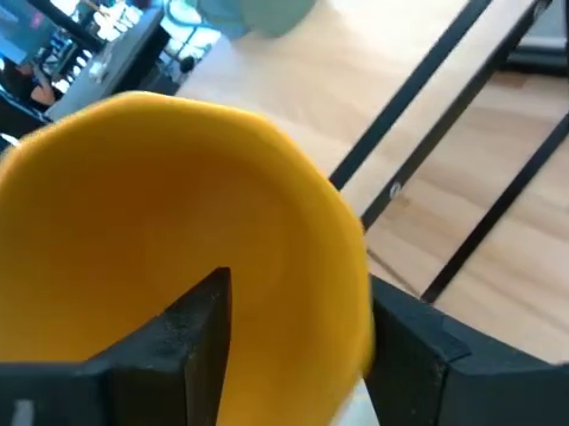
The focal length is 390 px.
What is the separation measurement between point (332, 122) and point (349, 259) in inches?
8.55

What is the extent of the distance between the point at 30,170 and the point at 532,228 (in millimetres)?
339

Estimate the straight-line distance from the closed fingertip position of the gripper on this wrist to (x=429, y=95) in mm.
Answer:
177

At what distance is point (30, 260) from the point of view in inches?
3.44

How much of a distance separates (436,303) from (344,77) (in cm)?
19.8

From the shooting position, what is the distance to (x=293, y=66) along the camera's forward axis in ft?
1.18

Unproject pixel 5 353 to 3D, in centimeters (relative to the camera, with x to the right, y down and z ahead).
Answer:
(-6.6, 3.3, 8.5)

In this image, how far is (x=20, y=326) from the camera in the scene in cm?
8.7

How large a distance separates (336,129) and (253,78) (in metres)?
0.17

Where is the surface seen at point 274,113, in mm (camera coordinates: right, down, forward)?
(-9, -89, 340)

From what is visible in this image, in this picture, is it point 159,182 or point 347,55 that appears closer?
point 159,182

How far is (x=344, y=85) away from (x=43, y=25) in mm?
864

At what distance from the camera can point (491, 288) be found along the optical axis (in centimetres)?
30.5

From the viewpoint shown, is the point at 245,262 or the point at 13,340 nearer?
the point at 13,340

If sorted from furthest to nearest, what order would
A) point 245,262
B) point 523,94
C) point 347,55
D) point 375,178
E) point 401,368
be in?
point 523,94, point 347,55, point 375,178, point 245,262, point 401,368

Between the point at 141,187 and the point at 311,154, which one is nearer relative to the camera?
the point at 141,187

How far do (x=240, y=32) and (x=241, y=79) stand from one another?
3.99 inches

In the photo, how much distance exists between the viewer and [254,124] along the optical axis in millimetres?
70

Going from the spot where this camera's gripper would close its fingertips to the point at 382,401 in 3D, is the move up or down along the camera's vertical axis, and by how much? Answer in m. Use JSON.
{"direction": "down", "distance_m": 0.021}

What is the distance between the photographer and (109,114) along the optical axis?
6.9 cm

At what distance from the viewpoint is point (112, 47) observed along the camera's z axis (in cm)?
103.2

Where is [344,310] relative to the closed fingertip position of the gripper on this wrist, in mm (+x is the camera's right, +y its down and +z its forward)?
(11, 3, -24)

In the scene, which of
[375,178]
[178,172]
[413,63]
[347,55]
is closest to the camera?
[178,172]

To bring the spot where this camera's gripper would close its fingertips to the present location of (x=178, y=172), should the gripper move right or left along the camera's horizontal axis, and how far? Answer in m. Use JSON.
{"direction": "left", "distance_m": 0.030}

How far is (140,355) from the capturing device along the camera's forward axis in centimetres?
5.8

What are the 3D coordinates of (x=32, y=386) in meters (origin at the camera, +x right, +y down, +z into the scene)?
(-0.023, 0.016, 0.032)

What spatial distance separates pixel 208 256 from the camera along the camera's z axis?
0.12m
